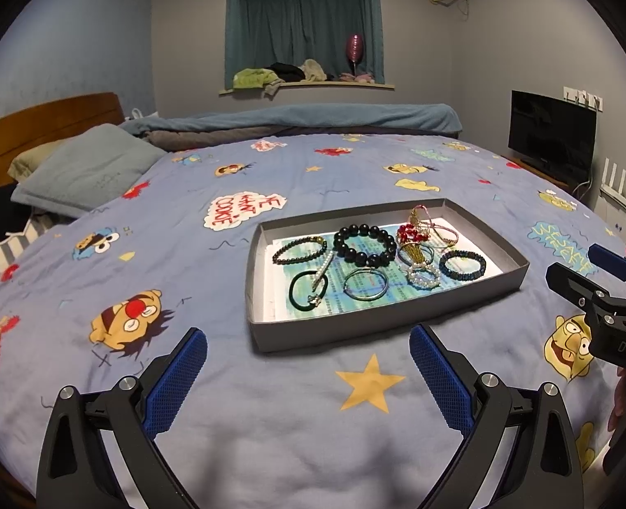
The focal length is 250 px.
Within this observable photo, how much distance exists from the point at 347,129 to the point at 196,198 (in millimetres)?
877

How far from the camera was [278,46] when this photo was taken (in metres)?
2.030

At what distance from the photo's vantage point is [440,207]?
0.361 meters

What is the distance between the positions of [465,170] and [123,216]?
888mm

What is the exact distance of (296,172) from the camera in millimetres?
616

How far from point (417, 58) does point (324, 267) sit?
262.4 centimetres

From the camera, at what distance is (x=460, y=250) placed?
28.4 cm

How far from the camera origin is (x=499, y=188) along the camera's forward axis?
1.610ft

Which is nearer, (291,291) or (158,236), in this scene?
(291,291)

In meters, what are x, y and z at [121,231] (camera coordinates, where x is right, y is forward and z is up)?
(-0.377, 0.393, 0.047)

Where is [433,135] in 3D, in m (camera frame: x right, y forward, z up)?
(0.630, 1.111, 0.620)

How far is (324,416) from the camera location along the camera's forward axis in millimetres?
153

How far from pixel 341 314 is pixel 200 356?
0.359ft

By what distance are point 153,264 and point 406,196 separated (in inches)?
17.48

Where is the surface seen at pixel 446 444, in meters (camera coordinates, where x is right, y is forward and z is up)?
(0.097, 0.124, -0.135)

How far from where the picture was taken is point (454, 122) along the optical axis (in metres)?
1.066

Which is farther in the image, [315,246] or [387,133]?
[387,133]

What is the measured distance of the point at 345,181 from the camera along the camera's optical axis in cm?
53.0

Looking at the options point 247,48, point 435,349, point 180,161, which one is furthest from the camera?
point 247,48

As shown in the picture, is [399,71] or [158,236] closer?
[158,236]

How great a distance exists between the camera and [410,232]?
1.067ft

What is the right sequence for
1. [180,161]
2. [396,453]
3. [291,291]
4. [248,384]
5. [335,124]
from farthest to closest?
[335,124], [180,161], [291,291], [248,384], [396,453]

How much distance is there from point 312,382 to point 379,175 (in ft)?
1.637
